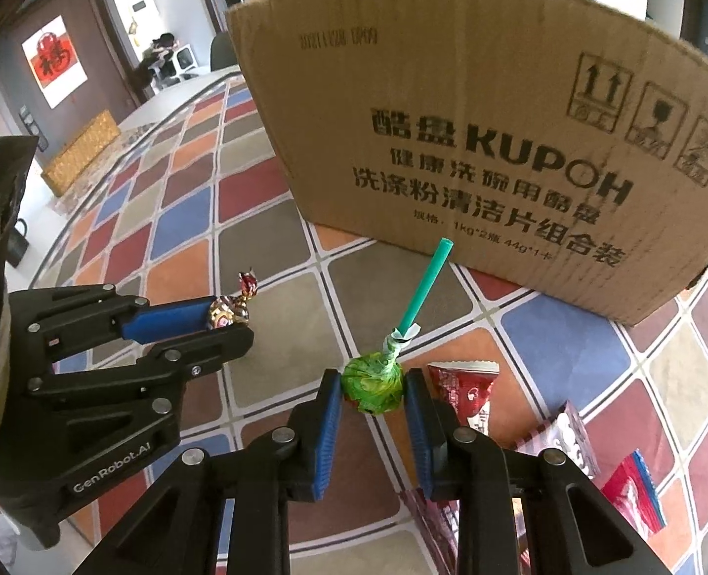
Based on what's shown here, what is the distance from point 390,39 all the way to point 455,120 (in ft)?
0.120

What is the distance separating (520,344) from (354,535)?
12.5 cm

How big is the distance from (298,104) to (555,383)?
0.180m

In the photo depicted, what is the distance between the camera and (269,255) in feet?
0.651

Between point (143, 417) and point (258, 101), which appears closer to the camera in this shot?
point (143, 417)

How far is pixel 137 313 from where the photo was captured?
0.386ft

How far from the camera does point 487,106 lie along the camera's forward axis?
80 mm

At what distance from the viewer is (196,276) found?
0.203 m

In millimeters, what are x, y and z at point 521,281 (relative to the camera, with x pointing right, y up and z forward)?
(91, 4, 148)

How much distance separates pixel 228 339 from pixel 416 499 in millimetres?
103

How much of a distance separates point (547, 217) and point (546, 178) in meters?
0.020

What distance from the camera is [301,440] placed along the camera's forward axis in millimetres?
75

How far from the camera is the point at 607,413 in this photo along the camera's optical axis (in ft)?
0.349

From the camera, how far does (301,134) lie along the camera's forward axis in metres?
0.132

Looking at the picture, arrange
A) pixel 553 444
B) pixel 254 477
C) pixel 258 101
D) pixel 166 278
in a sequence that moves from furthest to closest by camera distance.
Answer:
pixel 166 278 > pixel 258 101 > pixel 553 444 > pixel 254 477

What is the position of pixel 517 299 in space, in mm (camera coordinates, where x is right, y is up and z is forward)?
(90, -6, 151)

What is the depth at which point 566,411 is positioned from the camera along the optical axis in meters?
0.105

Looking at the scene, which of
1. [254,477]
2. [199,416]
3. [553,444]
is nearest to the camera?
[254,477]

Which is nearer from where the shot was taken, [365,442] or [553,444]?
[553,444]

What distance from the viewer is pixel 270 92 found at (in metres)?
0.115

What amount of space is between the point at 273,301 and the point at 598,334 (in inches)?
7.55

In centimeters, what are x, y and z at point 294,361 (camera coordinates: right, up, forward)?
(-3.2, -3.9, 15.6)
